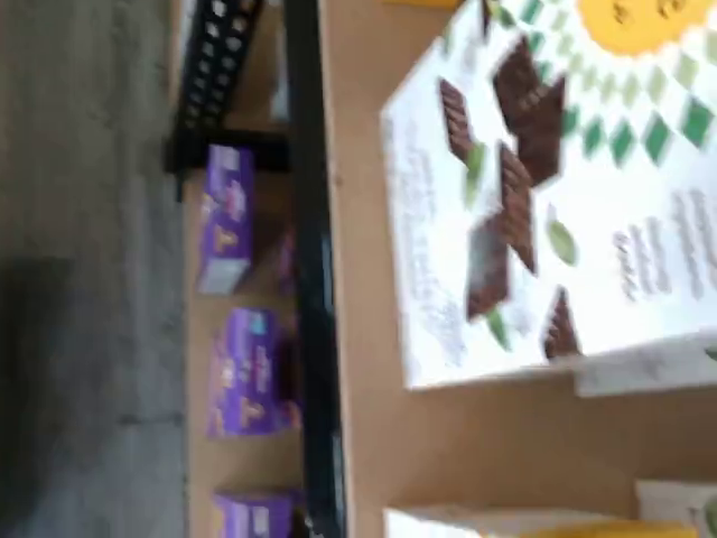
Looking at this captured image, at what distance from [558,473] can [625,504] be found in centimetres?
4.1

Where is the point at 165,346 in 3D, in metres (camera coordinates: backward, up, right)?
(-0.996, -0.096, -0.298)

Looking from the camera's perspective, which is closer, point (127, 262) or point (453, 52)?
point (453, 52)

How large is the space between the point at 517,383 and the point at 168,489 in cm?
75.1

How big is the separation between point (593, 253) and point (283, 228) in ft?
2.78

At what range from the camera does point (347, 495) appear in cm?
30.0

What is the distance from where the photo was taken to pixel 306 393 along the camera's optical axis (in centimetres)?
35.6

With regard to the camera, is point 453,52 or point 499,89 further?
point 453,52

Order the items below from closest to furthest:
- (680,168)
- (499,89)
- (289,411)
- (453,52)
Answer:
1. (680,168)
2. (499,89)
3. (453,52)
4. (289,411)

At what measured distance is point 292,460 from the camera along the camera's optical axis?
3.126ft

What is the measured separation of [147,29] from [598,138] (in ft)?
3.54

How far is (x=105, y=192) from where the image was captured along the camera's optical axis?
3.348 feet

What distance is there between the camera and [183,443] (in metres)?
0.97

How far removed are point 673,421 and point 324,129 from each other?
0.24 metres

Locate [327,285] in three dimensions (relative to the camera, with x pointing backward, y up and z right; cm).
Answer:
(-33.5, -0.2, -2.0)

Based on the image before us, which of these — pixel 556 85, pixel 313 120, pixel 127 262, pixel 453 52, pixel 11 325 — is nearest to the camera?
pixel 556 85

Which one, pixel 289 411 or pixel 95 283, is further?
pixel 95 283

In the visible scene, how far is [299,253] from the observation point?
372 millimetres

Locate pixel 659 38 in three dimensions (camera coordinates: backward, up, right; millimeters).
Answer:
(-169, 60, 72)

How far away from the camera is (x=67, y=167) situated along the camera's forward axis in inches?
39.83

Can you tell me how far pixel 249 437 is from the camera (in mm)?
940

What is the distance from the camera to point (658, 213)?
0.551 feet

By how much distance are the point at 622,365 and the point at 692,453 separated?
0.09 meters
